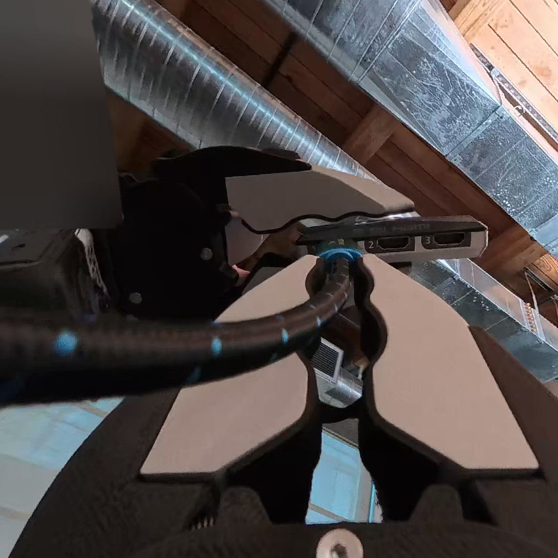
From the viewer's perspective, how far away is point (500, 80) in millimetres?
1896

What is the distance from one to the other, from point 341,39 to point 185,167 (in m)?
1.688

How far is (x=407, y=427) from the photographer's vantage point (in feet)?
0.221

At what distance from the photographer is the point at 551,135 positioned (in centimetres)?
196.6

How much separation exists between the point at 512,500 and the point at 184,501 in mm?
50

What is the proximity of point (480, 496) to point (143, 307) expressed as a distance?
18.1 centimetres

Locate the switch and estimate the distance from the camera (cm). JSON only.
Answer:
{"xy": [414, 225], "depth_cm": 17.3}

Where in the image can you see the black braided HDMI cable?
(232, 331)

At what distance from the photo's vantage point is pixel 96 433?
0.077 meters

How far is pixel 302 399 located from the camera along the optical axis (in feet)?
0.250

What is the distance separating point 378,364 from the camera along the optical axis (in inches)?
3.21

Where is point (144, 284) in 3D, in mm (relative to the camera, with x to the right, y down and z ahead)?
(-62, 3, 204)

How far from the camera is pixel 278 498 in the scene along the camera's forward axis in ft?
0.246

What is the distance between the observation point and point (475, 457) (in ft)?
0.198

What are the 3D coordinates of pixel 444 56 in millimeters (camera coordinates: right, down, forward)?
(669, -891, 1478)

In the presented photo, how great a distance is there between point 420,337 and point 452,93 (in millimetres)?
1813
